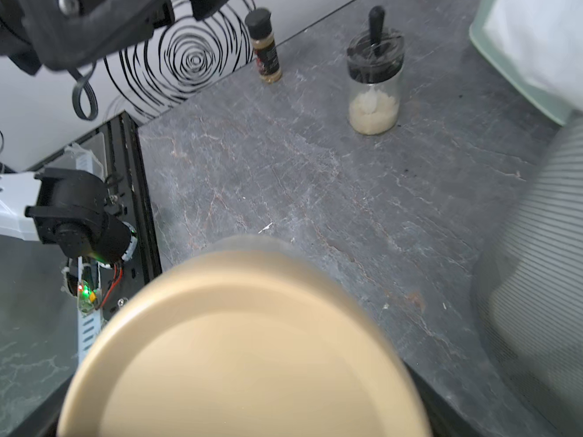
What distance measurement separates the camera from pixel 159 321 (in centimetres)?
6.1

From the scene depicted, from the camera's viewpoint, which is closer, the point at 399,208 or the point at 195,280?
the point at 195,280

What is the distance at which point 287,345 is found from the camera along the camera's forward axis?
0.064 metres

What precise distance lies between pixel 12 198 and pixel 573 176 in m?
0.450

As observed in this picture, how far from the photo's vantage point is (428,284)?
0.340m

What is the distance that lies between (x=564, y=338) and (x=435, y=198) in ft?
0.685

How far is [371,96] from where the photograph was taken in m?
0.376

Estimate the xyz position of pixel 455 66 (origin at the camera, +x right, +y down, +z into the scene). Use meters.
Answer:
(0.227, -0.202, 0.456)

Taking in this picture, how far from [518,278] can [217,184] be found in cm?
36.0

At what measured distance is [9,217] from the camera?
0.273 m

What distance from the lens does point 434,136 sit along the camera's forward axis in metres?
0.414

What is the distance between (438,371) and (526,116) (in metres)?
0.299

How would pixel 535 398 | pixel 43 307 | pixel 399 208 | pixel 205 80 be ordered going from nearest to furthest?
pixel 535 398 → pixel 399 208 → pixel 43 307 → pixel 205 80

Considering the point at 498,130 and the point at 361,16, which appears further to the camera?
the point at 361,16

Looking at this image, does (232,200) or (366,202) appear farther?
(232,200)

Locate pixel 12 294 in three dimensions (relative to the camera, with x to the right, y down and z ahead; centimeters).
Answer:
(-47.2, 12.2, 43.6)

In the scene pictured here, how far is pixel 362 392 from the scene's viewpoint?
66mm

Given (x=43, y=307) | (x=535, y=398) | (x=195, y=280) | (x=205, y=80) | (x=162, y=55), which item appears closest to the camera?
(x=195, y=280)

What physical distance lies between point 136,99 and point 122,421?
2.154ft

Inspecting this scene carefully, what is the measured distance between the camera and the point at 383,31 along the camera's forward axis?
34.9 cm

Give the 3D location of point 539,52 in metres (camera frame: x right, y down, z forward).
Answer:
(0.094, -0.060, 0.129)

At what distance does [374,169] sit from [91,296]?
43.1 cm

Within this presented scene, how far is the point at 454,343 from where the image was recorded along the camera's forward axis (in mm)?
314
